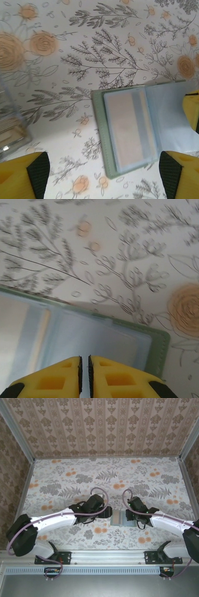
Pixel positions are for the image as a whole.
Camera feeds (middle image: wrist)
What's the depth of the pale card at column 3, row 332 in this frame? about 14.1 centimetres
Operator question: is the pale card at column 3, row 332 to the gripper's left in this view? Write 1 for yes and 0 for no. 1
